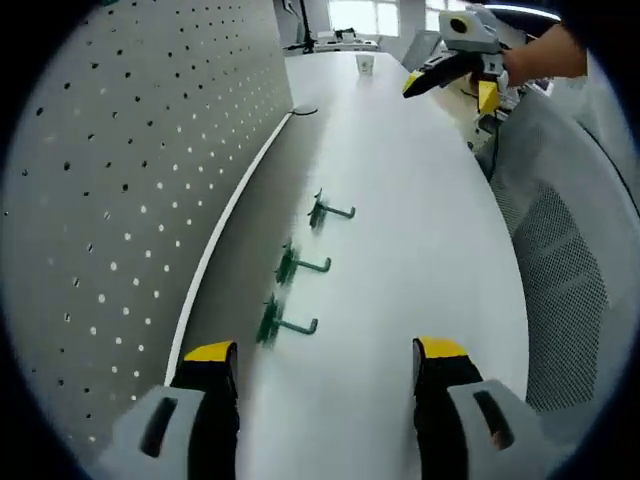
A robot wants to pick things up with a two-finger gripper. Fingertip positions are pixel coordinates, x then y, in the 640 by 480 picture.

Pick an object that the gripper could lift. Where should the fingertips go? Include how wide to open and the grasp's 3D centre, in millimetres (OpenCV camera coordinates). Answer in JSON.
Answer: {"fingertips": [[296, 212], [344, 218]], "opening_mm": 53, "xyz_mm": [-4, -31, 221]}

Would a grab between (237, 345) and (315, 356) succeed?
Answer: No

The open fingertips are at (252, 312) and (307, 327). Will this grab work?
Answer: Yes

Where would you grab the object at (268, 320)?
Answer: [[254, 309], [304, 331]]

